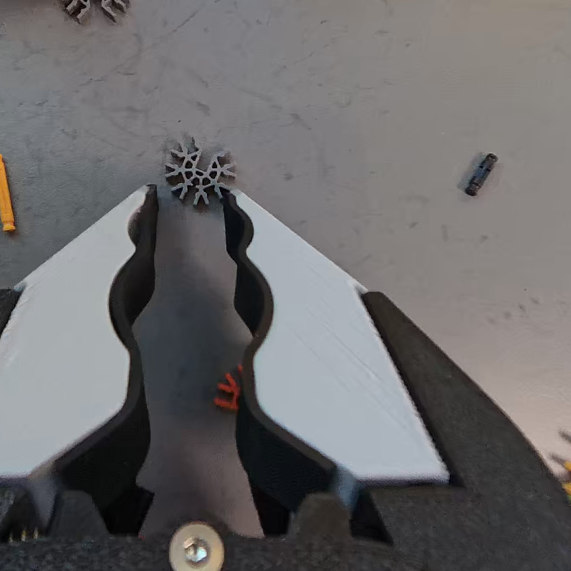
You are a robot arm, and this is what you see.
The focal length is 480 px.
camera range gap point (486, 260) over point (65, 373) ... 4 inches
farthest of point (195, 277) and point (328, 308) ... point (195, 277)
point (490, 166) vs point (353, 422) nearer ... point (353, 422)
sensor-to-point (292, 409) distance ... 3 inches
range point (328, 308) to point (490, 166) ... 4 inches
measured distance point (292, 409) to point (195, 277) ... 3 inches
